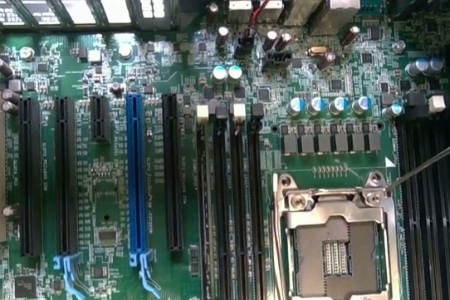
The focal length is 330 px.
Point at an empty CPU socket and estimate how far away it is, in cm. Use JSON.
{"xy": [336, 258], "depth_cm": 19.3}
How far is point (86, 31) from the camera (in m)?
0.20
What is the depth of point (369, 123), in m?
0.20
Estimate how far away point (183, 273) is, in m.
0.19
